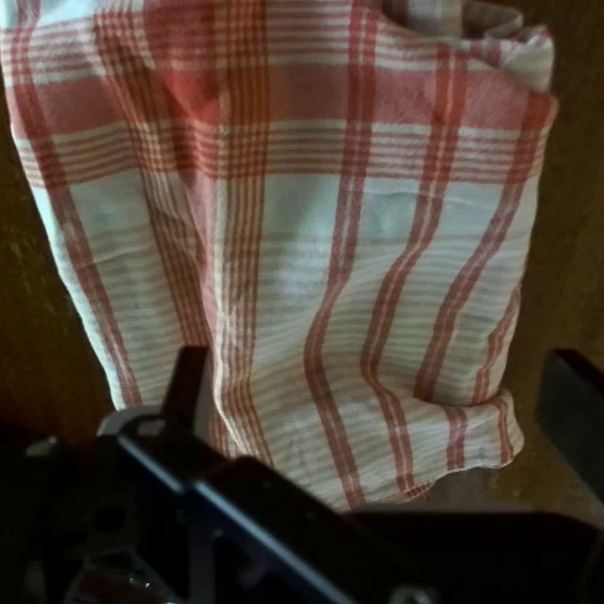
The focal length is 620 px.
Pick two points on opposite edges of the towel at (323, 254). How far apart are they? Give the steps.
True span ~ 19.2 cm
Edge pixels: (53, 254), (526, 254)
Span in pixels = 526 - 53 = 473 px
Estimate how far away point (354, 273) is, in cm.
24.7
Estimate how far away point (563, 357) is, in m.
0.151
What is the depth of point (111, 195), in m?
0.249
